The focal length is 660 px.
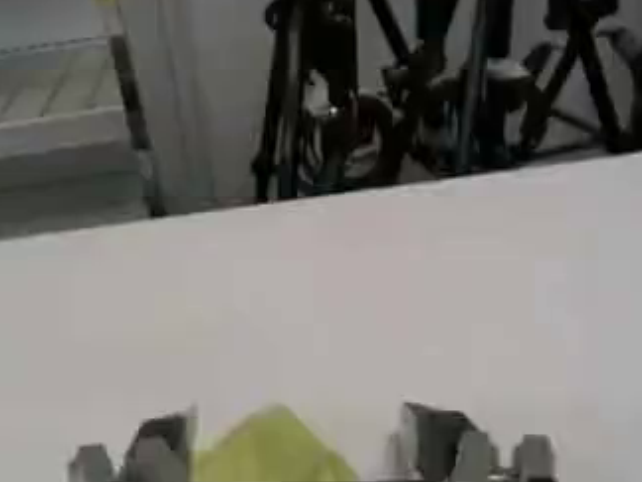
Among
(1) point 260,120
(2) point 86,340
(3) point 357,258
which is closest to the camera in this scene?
(2) point 86,340

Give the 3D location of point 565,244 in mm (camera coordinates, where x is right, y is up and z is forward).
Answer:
(119, -2, 328)

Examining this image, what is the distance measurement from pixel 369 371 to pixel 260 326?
5.7cm

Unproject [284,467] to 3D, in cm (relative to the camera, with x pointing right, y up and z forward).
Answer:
(-1.3, -7.6, 21.7)

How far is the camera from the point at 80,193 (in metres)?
1.17

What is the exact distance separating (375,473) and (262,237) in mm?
169

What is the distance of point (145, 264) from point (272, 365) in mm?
112

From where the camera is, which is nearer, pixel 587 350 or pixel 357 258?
pixel 587 350

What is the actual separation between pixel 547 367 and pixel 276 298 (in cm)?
12.3

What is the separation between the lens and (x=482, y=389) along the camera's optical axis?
0.815 feet

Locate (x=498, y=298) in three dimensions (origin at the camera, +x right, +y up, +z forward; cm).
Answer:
(7.9, -2.6, 29.6)

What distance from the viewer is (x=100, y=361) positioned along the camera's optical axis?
27.9 cm

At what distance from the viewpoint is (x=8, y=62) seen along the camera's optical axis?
1029 mm

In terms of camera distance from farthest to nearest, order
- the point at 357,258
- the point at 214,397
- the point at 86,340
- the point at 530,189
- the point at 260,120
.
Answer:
the point at 260,120 > the point at 530,189 > the point at 357,258 > the point at 86,340 > the point at 214,397

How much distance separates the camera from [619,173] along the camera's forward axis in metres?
0.39

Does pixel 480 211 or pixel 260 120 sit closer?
pixel 480 211

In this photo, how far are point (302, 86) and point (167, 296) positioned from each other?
0.62 metres

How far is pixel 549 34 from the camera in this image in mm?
1115

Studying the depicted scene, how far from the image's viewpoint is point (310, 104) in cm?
96.9

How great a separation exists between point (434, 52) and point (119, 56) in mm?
464

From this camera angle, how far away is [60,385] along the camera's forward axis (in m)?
0.27

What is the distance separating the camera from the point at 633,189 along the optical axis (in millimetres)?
369
